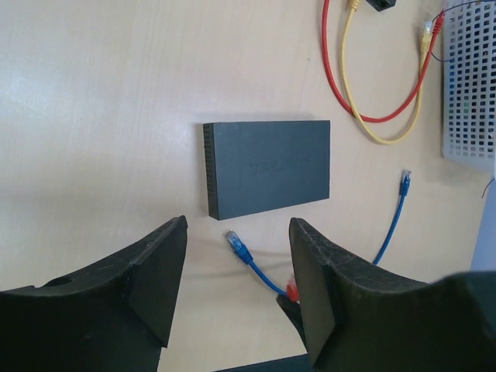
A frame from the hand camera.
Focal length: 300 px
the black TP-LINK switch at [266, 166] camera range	33 centimeters
